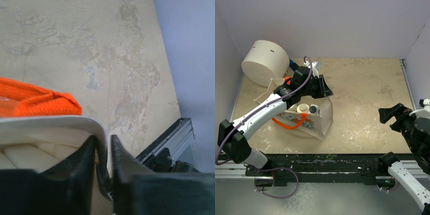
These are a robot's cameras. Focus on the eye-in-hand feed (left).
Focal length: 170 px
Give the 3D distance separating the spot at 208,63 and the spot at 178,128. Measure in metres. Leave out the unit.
0.258

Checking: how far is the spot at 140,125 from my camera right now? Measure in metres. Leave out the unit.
0.533

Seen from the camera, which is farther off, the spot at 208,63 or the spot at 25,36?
spot at 208,63

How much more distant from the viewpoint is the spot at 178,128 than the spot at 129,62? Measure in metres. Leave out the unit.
0.160

